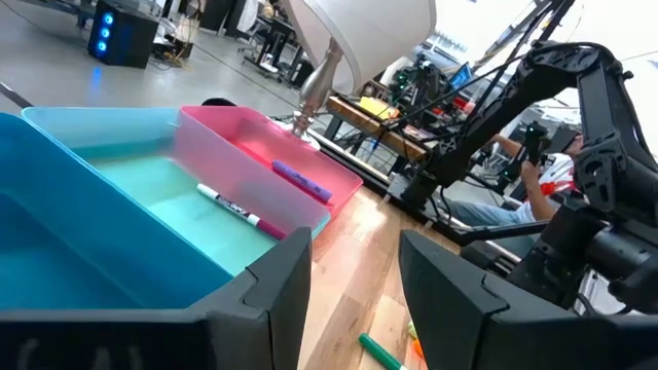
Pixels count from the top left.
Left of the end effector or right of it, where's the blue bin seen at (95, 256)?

left

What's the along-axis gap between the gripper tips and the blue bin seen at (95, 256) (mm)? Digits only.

128

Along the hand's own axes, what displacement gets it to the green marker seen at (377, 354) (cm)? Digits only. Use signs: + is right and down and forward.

[+3.5, +20.6, +15.1]

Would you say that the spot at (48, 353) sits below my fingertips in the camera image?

yes

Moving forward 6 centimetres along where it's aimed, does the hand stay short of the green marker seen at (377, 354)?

yes

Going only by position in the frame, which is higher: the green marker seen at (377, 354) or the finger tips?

the finger tips

